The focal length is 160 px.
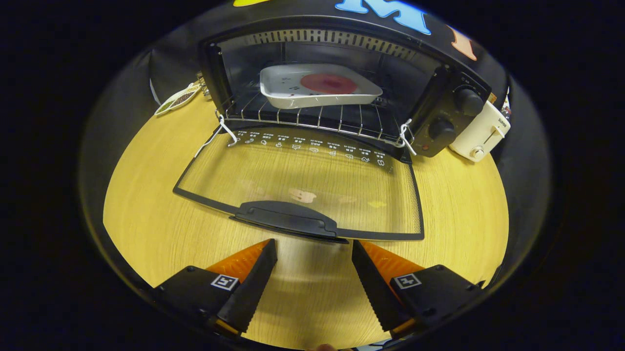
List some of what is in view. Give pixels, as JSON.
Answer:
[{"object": "white dish", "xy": [288, 90]}, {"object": "wire rack", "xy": [312, 118]}, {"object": "white toaster", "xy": [481, 132]}, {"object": "black toaster oven", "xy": [439, 87]}]

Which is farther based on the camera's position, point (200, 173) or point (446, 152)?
point (446, 152)

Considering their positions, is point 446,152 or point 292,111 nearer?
point 292,111

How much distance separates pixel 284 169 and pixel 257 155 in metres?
0.04

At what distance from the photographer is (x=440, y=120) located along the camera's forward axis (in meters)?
0.13

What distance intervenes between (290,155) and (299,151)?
0.040 feet

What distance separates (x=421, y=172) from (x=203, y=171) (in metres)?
0.31

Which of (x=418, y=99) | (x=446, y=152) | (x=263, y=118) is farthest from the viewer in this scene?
(x=446, y=152)

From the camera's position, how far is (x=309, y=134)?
8.45 inches

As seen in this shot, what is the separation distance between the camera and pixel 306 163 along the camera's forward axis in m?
0.19

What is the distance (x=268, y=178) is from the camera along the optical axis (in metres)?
0.17

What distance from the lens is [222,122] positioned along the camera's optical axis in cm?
17.5

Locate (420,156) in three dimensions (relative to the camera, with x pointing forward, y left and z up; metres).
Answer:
(0.223, -0.175, 0.042)

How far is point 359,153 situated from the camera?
8.03 inches

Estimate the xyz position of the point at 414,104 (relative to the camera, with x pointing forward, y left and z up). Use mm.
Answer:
(147, -123, 107)

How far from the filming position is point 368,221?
150mm

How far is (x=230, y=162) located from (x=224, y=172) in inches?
0.71

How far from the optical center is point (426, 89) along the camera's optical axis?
118mm
